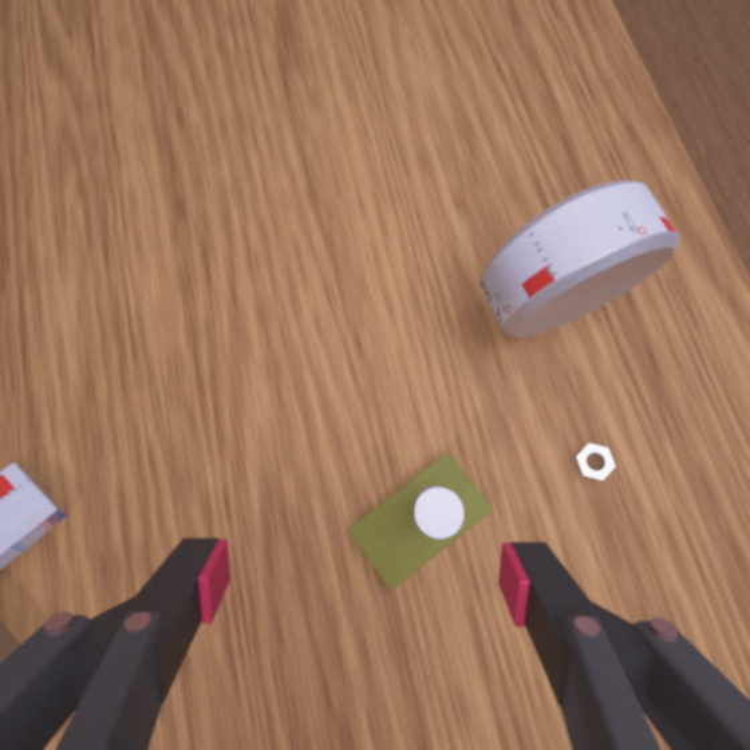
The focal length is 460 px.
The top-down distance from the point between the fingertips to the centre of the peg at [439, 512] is 2.3 cm.
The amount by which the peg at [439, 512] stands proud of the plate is 6.3 cm.
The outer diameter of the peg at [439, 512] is 1.8 cm.
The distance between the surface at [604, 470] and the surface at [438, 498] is 11.0 cm.
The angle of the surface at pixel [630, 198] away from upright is 69°.
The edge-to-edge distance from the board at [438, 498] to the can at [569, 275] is 6.8 cm.
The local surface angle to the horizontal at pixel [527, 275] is 50°.
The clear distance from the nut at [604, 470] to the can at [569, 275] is 6.4 cm.
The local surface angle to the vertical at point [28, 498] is 66°.
